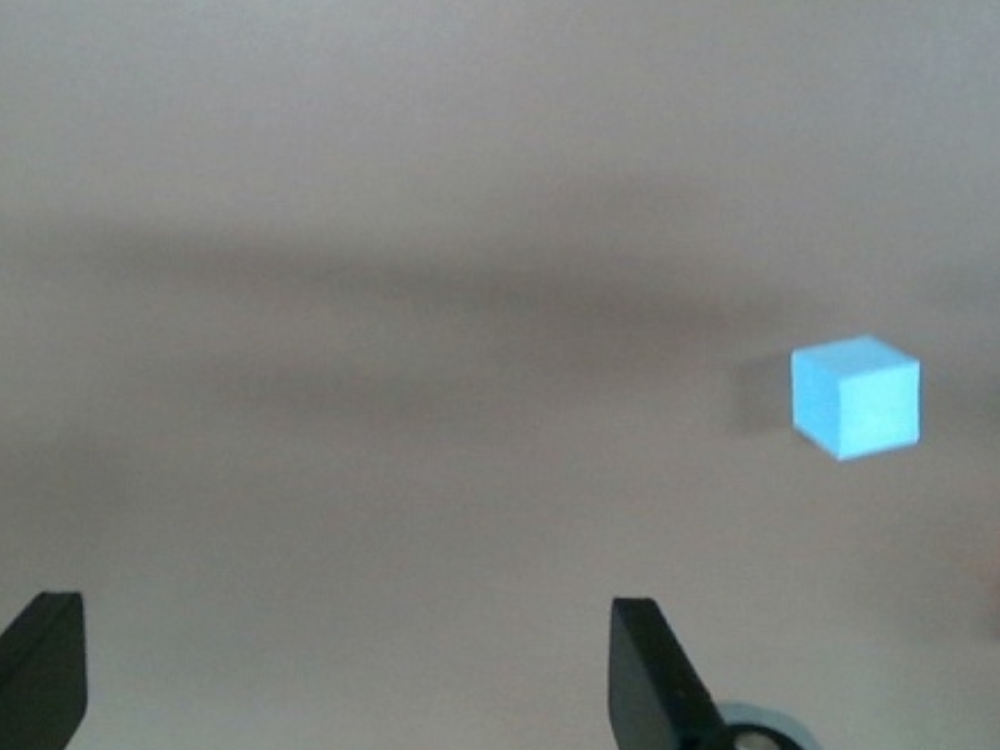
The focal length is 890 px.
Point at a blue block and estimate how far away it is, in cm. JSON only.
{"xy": [858, 396], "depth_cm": 61.0}
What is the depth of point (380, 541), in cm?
64.0
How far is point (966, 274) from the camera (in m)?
0.650
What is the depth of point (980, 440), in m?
0.688
